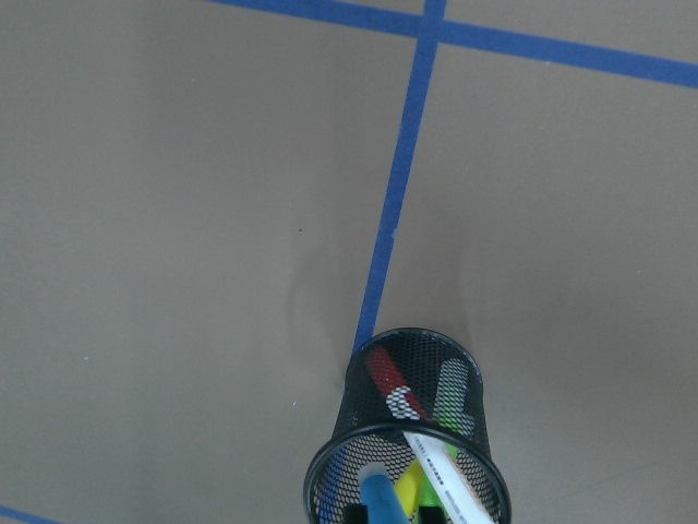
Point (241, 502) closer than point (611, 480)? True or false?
False

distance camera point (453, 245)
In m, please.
0.28 m

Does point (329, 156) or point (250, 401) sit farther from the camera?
Point (250, 401)

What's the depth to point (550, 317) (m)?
0.28 m

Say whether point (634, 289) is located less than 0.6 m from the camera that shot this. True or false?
True

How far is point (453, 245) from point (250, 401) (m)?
0.17 m

